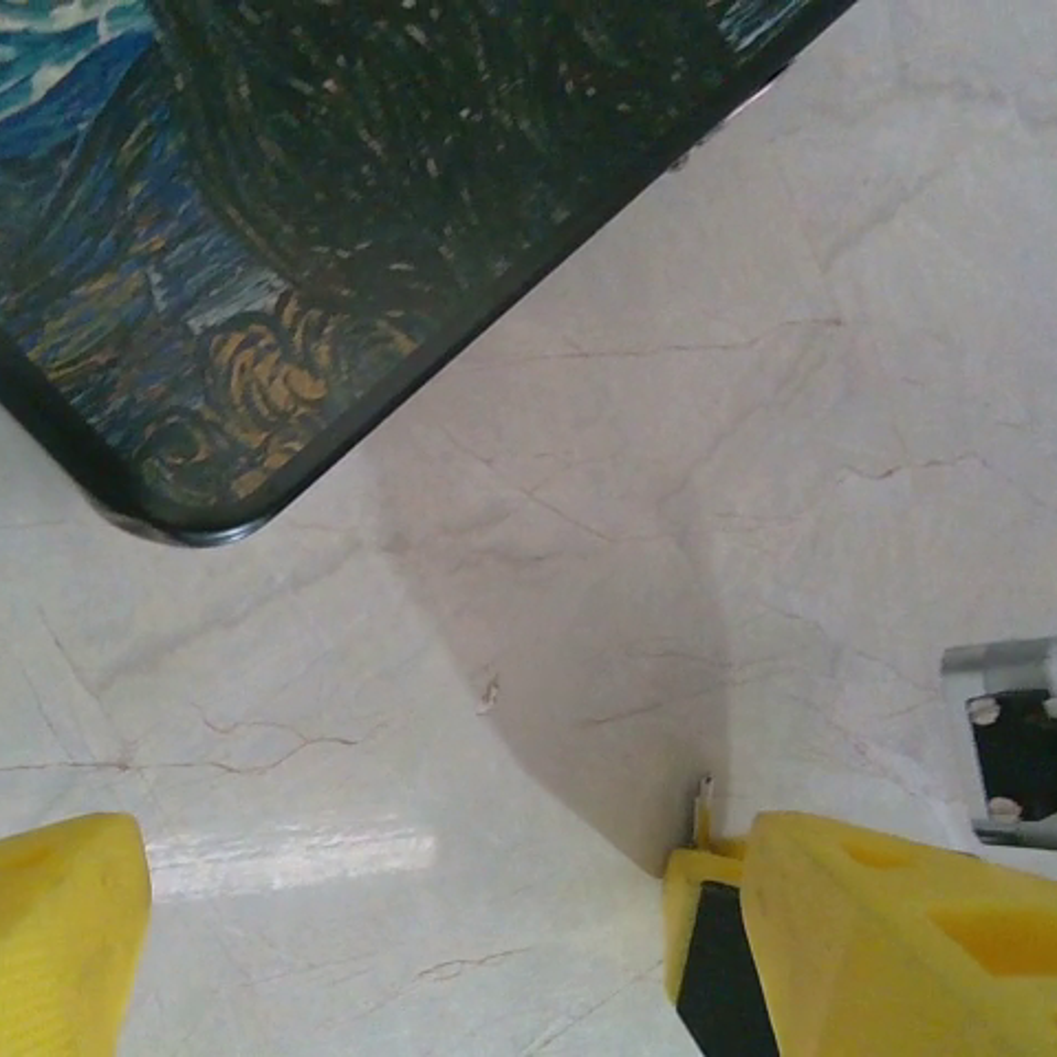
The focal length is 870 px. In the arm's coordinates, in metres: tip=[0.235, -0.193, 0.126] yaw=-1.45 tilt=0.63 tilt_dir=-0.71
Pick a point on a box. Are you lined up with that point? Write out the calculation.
Box: pixel (188, 331)
Where the gripper would land, going straight down: (206, 672)
Error right in the picture ≈ -0.021 m
Error up in the picture ≈ 0.059 m
Picture right, in the arm's axes = (cos(yaw), sin(yaw)) = (cos(-1.45), sin(-1.45)) = (0.121, -0.993)
Picture up, in the arm's axes = (-sin(yaw), cos(yaw)) = (0.993, 0.121)
Move = error right × picture right + error up × picture up = -0.021 × (0.121, -0.993) + 0.059 × (0.993, 0.121) = (0.056, 0.028) m
Target = tip + move = (0.235, -0.193) + (0.056, 0.028) = (0.291, -0.165) m
Distance to move = √(0.056² + 0.028²) = 0.063 m
Lined up (within 0.02 m)? 0.063 ≥ 0.02, so no
